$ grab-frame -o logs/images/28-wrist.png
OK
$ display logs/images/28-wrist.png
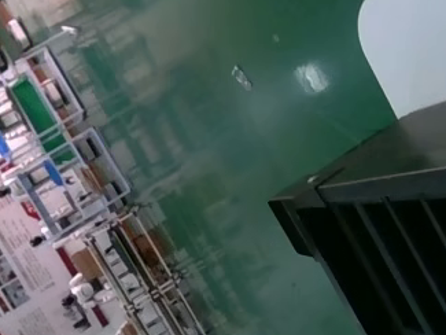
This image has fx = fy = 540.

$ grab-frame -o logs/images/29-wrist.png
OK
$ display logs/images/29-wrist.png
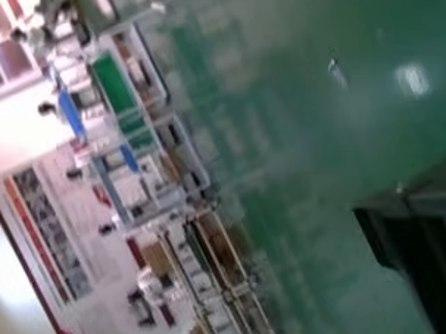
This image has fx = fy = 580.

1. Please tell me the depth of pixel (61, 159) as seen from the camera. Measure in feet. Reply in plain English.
The camera is 23.0 feet from pixel (61, 159).
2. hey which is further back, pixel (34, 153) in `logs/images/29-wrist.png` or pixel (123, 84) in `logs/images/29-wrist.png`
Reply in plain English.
Pixel (34, 153) in `logs/images/29-wrist.png`.
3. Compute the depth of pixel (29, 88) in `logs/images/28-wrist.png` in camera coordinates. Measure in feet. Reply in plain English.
Close to 19.1 feet.
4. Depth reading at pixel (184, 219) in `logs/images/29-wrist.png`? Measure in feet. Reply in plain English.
I'd say 20.6 feet.
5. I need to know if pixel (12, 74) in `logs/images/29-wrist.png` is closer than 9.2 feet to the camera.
no
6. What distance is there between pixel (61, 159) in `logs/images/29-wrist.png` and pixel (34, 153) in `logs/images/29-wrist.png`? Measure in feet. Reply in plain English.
About 1.2 feet.
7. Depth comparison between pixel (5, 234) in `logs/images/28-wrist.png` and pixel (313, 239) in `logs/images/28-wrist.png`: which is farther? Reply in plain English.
Pixel (5, 234) in `logs/images/28-wrist.png` is farther.
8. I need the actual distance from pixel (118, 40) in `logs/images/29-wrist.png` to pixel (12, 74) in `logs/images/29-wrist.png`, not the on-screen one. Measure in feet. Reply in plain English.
Just about 5.4 feet.
